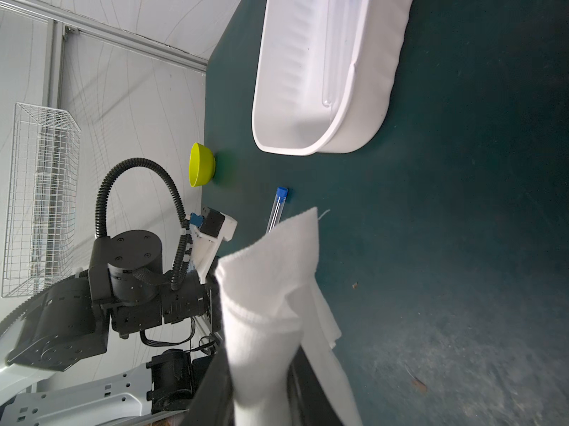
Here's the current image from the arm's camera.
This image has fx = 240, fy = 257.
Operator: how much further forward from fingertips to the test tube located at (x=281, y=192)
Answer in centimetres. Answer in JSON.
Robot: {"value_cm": 25.3}
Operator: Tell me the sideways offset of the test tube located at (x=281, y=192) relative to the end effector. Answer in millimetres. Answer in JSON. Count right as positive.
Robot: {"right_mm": 37}
